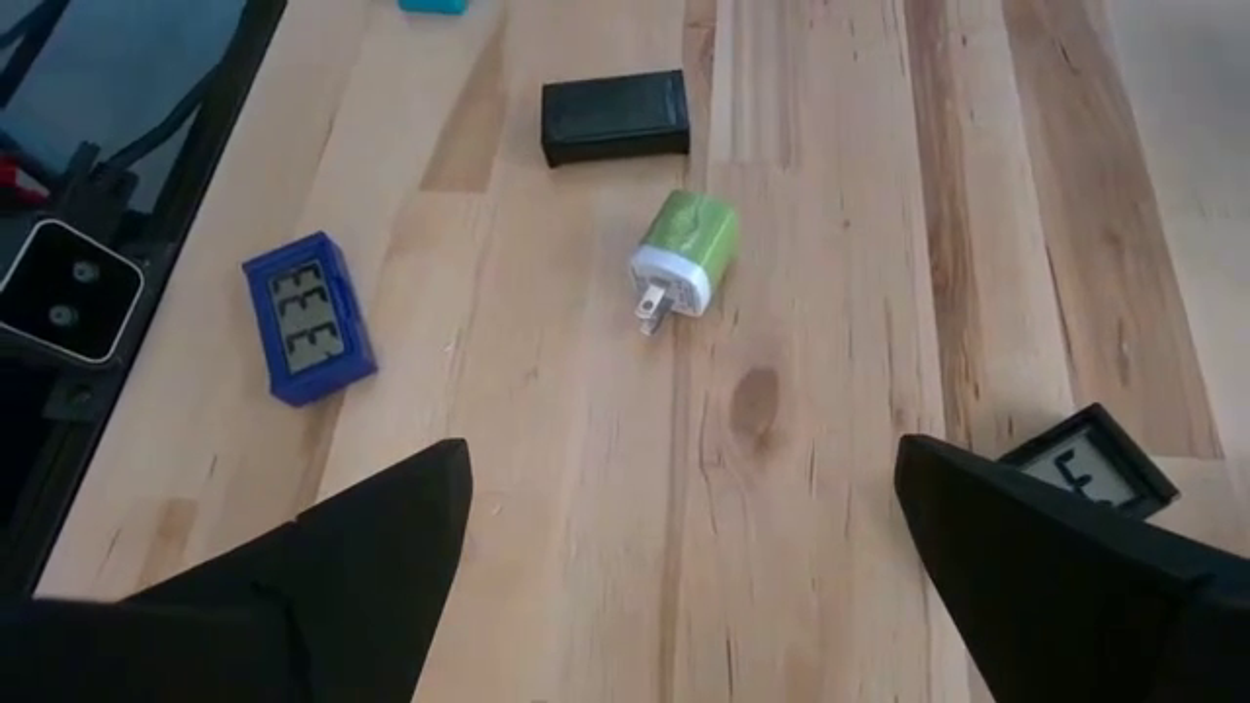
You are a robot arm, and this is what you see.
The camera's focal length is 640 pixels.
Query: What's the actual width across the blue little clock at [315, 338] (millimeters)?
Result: 37 mm.
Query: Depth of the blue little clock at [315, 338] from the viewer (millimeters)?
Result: 239 mm.
